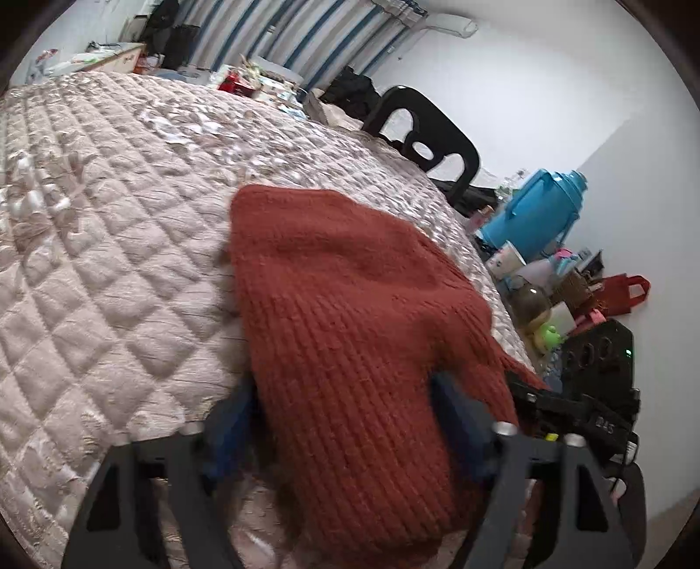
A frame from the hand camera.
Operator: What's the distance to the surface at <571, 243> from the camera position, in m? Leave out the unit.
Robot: 0.540
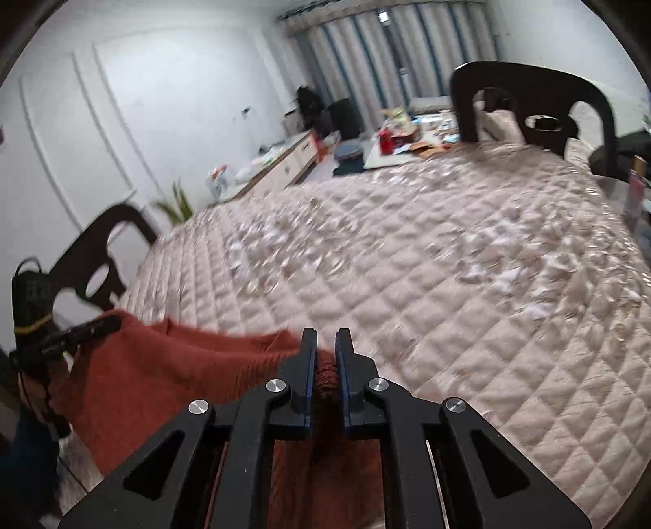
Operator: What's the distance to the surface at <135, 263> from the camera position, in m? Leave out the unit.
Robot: 1.250
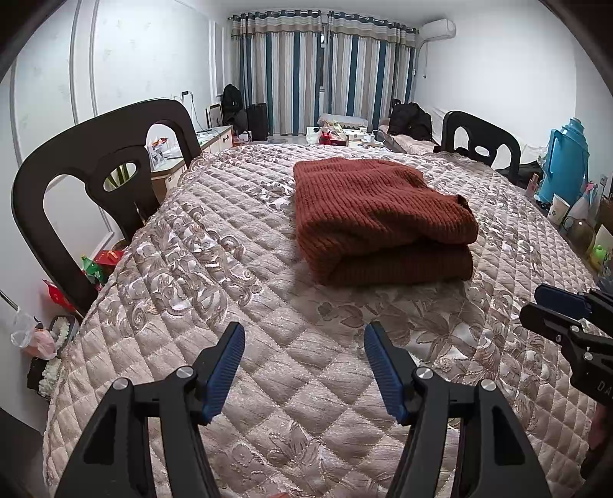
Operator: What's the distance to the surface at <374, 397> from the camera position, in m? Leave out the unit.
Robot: 0.129
